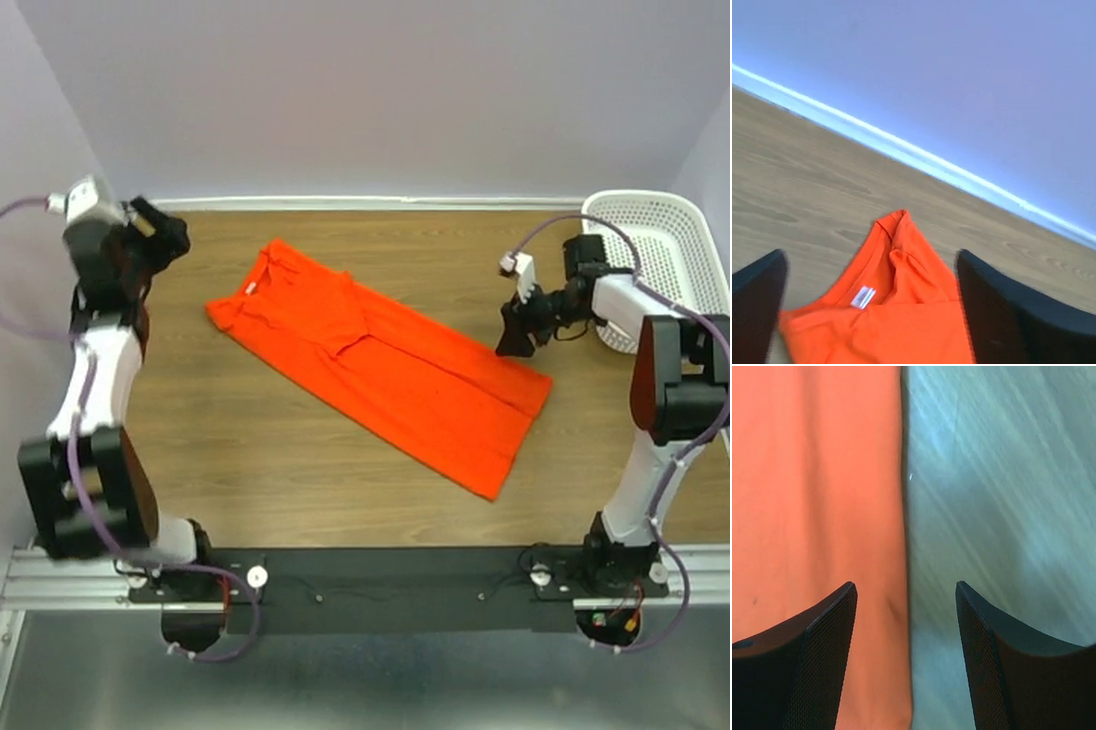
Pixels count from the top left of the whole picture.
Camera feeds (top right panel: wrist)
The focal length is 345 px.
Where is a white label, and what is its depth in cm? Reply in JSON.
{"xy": [862, 297], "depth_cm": 39.0}
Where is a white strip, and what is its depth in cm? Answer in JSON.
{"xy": [934, 162], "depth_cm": 55.3}
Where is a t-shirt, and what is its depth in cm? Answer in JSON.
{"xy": [900, 352], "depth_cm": 38.3}
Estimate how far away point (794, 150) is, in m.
0.435
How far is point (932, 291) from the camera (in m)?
0.437
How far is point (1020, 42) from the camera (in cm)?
38.4
